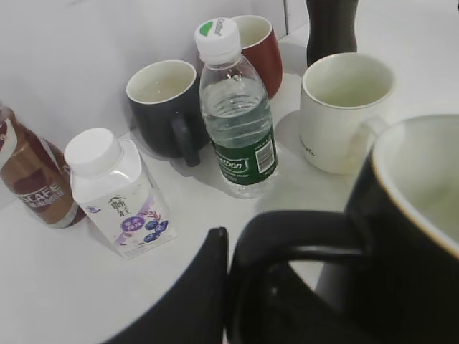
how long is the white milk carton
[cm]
12.5
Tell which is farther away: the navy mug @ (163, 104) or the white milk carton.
navy mug
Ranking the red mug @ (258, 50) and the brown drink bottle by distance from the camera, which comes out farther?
red mug
